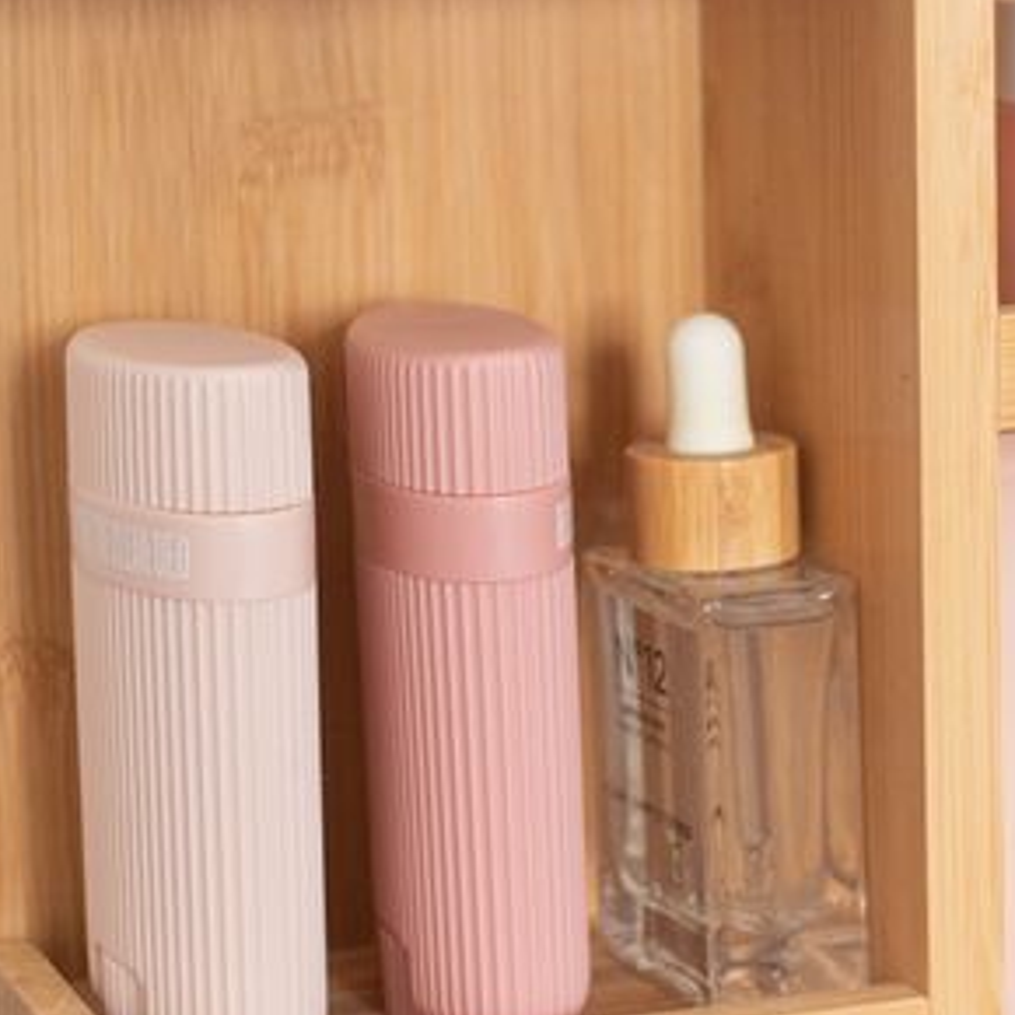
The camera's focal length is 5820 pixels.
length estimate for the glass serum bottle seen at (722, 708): 100 mm
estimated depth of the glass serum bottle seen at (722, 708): 852 mm
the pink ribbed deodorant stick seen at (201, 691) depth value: 812 mm
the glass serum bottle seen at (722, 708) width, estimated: 38 mm
